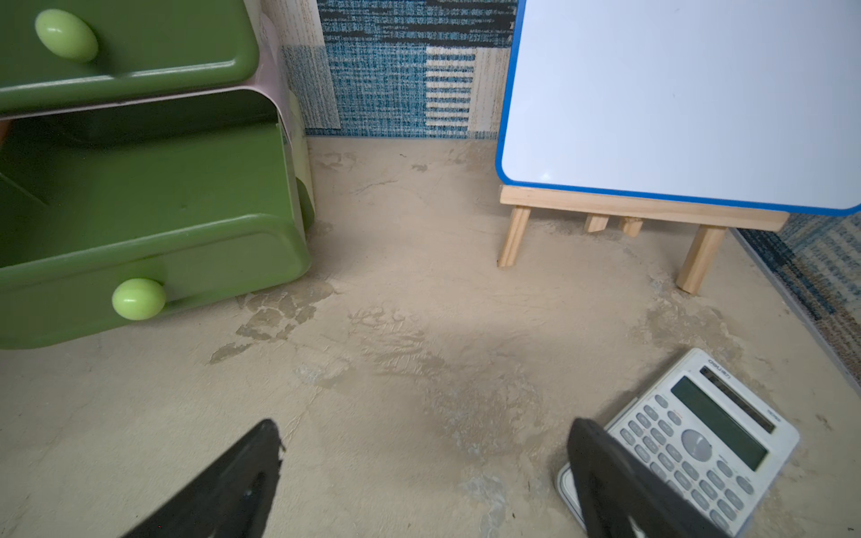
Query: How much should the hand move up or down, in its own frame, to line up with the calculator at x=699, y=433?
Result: down: 11.1 cm
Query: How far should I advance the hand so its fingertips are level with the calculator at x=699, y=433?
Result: 8.4 cm
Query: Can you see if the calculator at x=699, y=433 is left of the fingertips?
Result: no
